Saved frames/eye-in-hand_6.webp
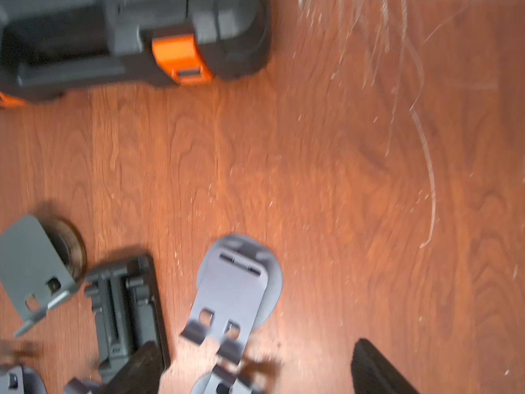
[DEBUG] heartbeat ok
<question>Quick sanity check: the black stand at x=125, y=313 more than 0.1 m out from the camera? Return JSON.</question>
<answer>{"estimate": true}</answer>
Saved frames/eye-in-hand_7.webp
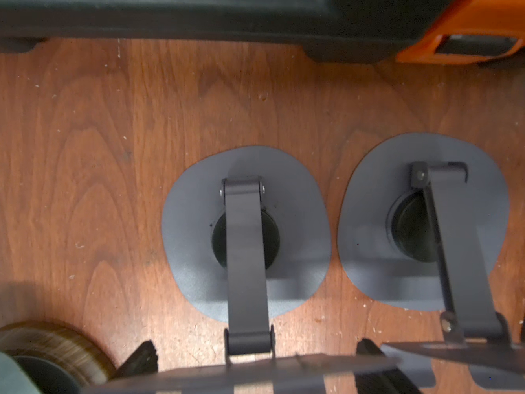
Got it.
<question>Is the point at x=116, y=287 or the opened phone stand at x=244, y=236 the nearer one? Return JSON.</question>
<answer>{"estimate": "opened phone stand at x=244, y=236"}</answer>
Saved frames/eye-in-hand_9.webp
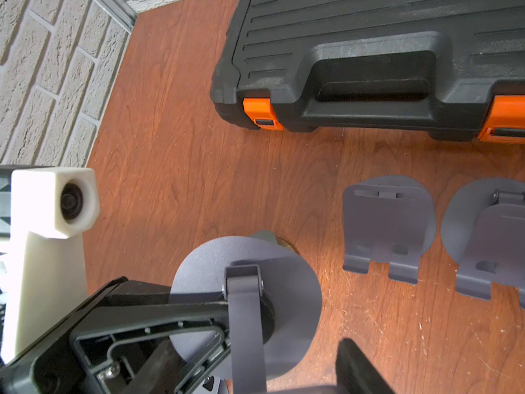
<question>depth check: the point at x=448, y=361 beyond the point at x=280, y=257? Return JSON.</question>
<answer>{"estimate": true}</answer>
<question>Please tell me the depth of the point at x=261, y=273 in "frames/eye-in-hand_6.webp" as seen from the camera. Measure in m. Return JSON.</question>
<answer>{"estimate_m": 0.241}</answer>
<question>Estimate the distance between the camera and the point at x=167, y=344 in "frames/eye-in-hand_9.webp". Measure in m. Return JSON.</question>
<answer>{"estimate_m": 0.089}</answer>
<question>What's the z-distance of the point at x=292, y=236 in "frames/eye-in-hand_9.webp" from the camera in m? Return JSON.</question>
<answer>{"estimate_m": 0.306}</answer>
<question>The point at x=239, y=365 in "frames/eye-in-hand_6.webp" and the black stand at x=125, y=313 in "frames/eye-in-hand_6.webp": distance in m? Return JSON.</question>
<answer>{"estimate_m": 0.121}</answer>
